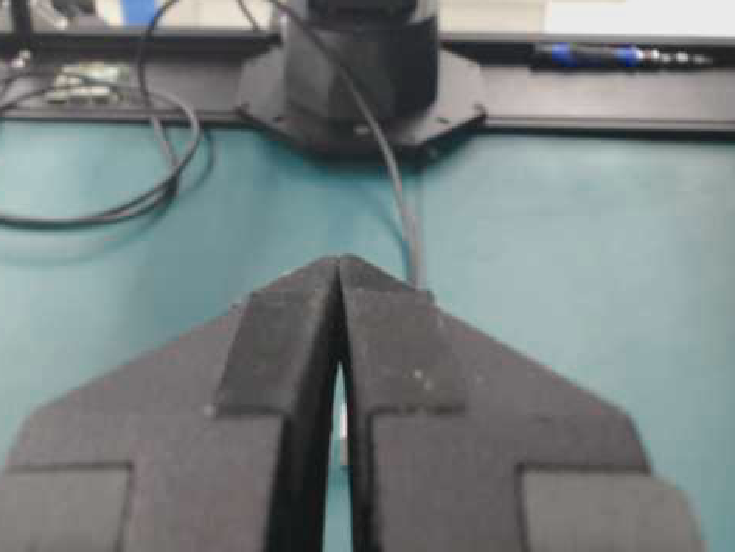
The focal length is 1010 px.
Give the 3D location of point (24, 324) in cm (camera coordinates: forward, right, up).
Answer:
(61.1, -20.9, -2.9)

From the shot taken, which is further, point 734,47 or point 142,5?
point 142,5

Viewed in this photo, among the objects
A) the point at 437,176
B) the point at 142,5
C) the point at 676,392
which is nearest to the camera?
the point at 676,392

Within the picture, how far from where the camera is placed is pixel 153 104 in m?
0.860

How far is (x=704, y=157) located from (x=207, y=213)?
403 mm

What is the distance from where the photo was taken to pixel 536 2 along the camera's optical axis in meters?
1.340

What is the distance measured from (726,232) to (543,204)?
0.130m

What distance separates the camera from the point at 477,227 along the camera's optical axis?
716 mm

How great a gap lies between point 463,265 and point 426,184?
4.57 inches

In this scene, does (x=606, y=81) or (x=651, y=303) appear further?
(x=606, y=81)

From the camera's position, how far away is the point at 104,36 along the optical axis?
943 millimetres

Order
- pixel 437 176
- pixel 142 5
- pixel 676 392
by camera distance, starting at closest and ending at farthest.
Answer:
pixel 676 392 < pixel 437 176 < pixel 142 5

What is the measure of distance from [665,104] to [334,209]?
0.310 m

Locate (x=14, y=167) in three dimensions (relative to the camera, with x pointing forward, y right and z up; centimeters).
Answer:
(78.1, -27.5, 8.5)

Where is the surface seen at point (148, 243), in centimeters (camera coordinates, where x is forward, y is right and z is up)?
(69.3, -15.1, 2.3)

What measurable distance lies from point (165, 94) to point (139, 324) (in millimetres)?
298

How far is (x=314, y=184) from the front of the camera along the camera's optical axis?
2.535 feet

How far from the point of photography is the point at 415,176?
0.779 m

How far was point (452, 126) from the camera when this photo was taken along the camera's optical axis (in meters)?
0.776

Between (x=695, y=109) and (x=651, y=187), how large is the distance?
0.379 feet

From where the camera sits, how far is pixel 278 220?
72.5cm

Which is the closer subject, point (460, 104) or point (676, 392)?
point (676, 392)

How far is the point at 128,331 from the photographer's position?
1.995 feet
